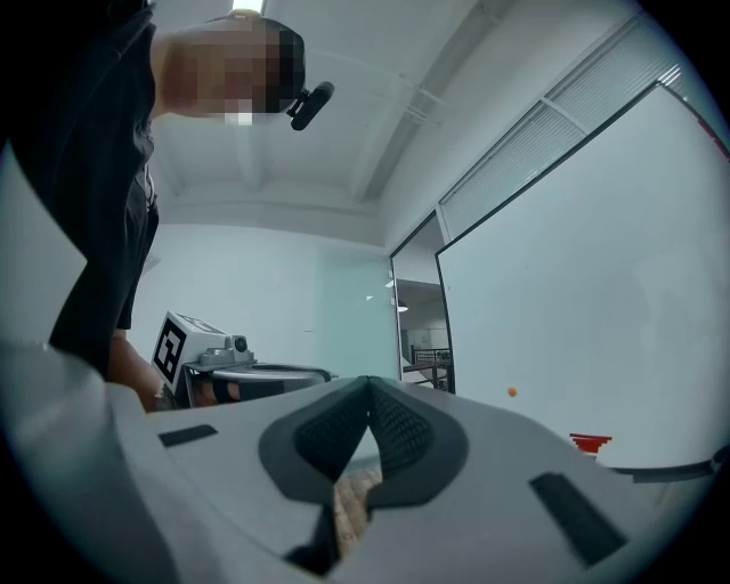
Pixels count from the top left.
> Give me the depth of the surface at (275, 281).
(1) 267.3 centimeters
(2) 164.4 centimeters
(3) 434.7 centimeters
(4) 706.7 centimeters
(2)
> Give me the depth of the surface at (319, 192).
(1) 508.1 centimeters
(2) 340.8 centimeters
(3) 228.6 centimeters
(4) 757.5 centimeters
(3)
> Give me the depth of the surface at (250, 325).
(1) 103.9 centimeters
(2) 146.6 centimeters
(2)
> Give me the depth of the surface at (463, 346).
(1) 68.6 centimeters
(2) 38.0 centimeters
(1)
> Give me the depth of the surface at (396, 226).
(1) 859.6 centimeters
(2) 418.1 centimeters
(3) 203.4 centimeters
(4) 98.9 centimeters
(3)
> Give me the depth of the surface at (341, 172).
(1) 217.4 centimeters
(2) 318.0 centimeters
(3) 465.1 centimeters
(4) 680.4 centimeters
(1)
